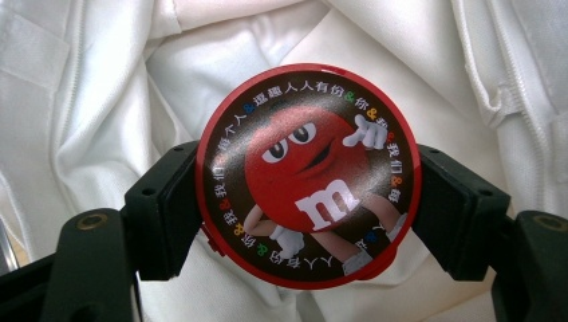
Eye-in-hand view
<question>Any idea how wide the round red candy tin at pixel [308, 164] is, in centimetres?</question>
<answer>5.6cm, roughly.</answer>
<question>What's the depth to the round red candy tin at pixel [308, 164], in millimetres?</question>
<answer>It's roughly 70mm from the lens.</answer>
